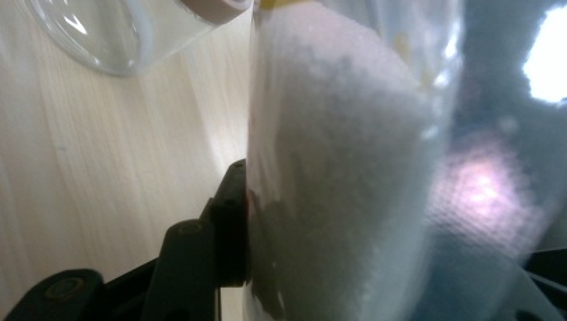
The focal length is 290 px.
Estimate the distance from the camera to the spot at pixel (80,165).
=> Somewhere near 5.9in.
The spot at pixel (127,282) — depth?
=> Estimated at 2.4in.
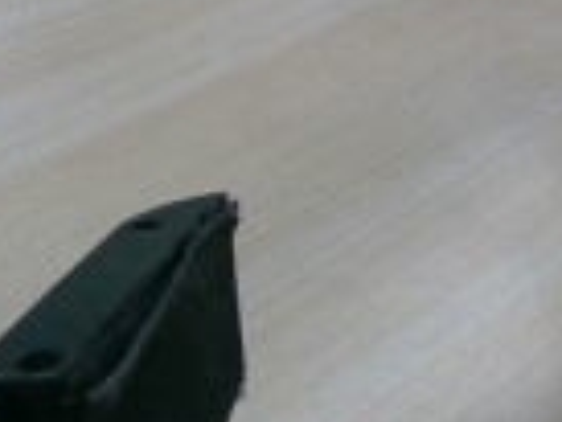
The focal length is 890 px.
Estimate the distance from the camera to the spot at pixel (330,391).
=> Somewhere near 6.0in.
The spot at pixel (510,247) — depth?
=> Estimated at 6.6in.
